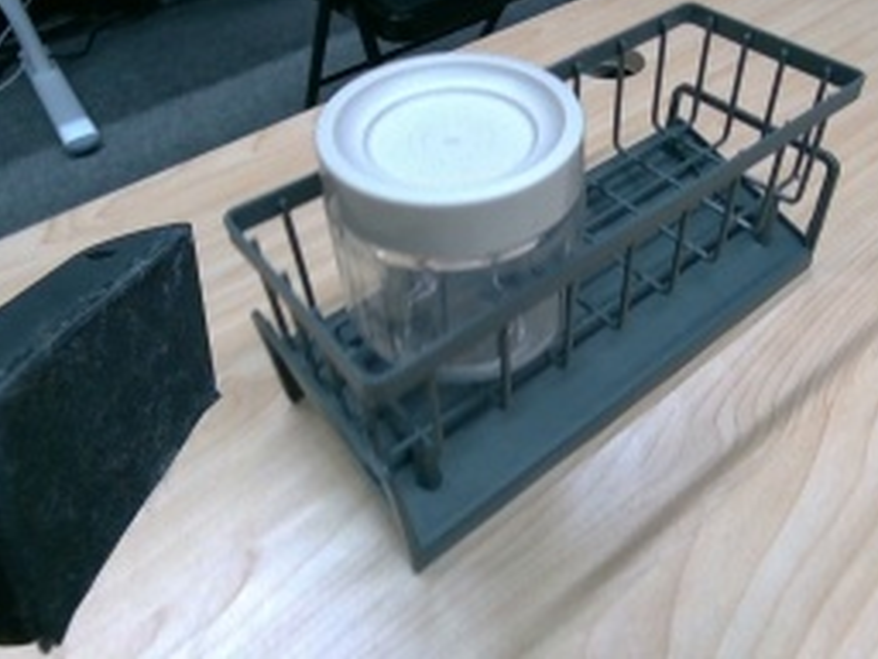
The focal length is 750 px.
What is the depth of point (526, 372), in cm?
28.3
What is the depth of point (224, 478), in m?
0.281
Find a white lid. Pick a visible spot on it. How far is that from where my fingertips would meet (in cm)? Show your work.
Where the fingertips would meet: at (572, 290), depth ≈ 11.2 cm
White lid: at (451, 132), depth ≈ 22.3 cm
Forward = object depth - fingertip depth = 22.3 - 11.2 = 11.1 cm
Right of the fingertips ≈ -2.6 cm
Down from the fingertips ≈ -4.1 cm
Distance = sqrt(forward^2 + right^2 + down^2) = sqrt(11.1^2 + (-2.6)^2 + (-4.1)^2) = 12.1 cm
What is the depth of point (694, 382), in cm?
30.7
